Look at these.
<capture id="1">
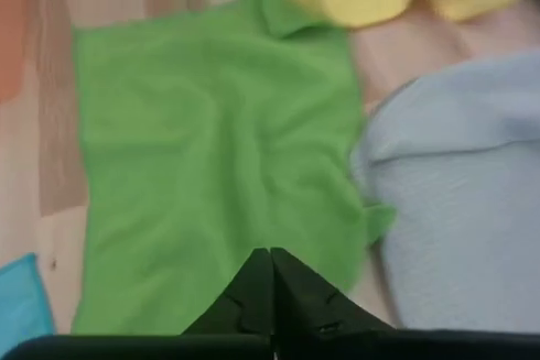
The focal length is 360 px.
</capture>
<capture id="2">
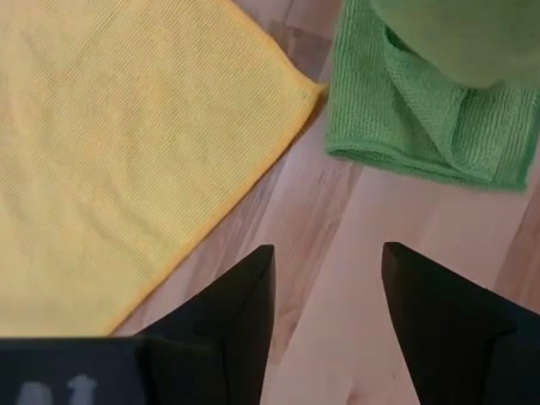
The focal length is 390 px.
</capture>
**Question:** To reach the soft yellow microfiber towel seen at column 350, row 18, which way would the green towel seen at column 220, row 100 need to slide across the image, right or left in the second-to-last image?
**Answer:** Right.

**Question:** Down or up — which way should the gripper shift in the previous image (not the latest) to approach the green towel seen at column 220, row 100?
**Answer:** Up.

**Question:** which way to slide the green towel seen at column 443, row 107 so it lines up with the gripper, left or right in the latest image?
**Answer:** Left.

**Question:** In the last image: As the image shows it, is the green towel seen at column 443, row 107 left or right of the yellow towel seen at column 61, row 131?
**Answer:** Right.

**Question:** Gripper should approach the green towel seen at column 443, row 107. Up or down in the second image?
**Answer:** Up.

